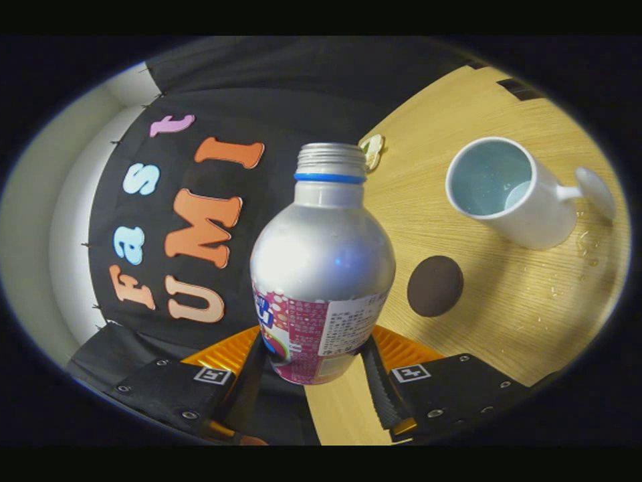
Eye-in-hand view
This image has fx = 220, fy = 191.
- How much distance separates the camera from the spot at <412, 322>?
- about 24 cm
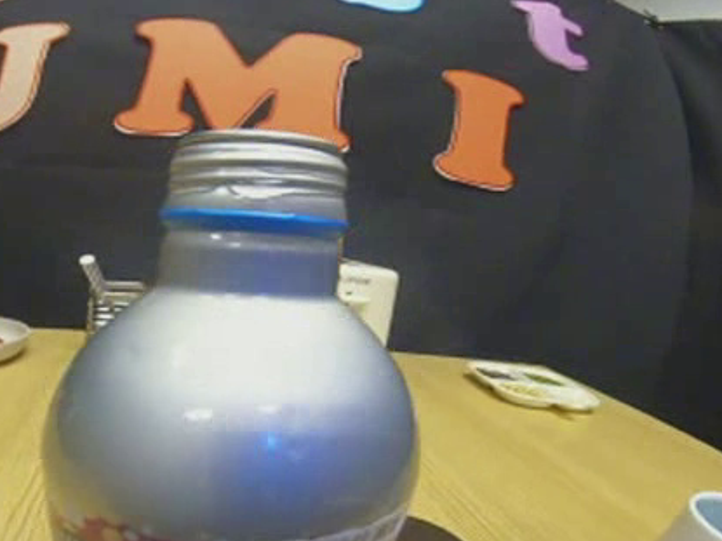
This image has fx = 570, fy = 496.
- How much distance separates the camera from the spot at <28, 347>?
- about 55 cm
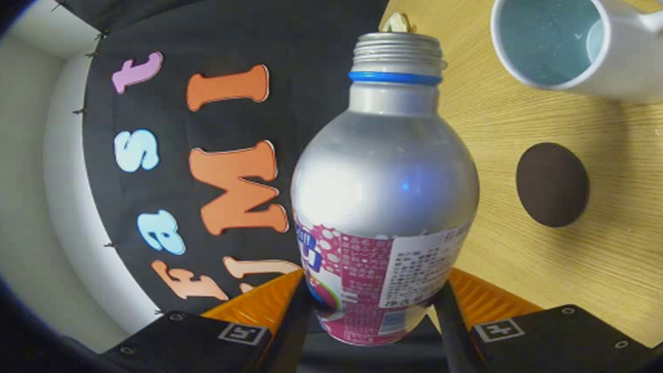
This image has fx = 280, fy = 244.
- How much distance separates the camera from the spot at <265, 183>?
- about 76 cm
